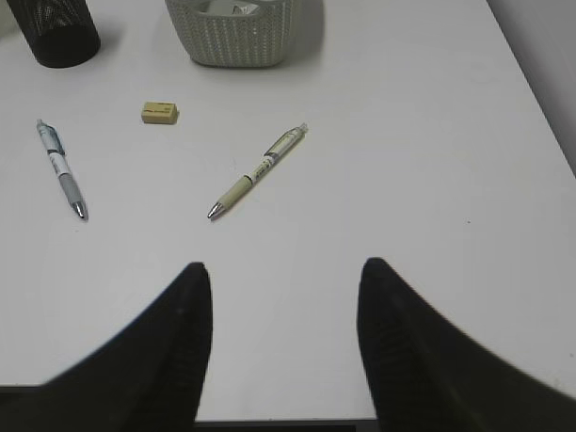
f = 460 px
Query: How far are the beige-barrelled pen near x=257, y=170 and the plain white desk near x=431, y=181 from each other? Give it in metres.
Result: About 0.163 m
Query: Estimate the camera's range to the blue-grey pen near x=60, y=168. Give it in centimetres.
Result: About 43.3 cm
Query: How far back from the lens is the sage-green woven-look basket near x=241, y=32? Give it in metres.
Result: About 0.482 m
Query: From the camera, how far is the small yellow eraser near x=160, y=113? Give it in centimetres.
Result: About 47.6 cm
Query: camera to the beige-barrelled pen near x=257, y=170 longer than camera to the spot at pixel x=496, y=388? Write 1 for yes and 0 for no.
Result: 1
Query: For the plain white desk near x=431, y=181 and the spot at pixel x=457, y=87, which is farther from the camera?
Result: The spot at pixel x=457, y=87
